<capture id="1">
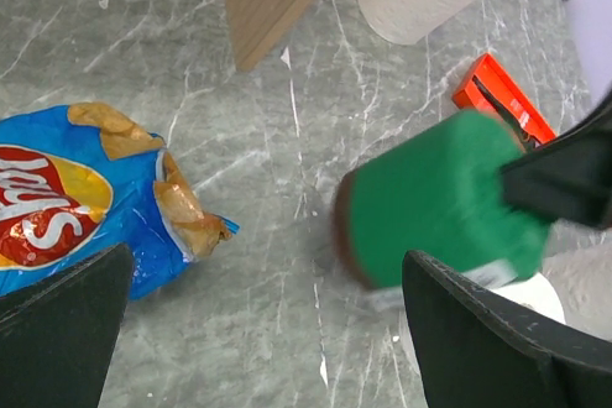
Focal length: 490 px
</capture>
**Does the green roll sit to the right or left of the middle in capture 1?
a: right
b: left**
a

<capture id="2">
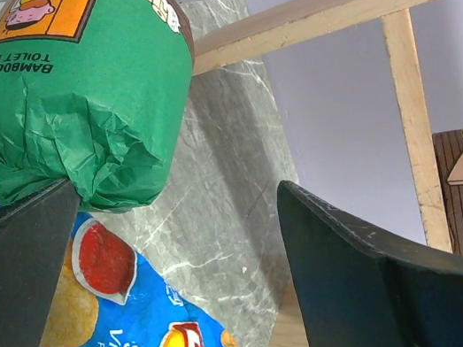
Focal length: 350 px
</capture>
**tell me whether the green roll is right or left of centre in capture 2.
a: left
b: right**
a

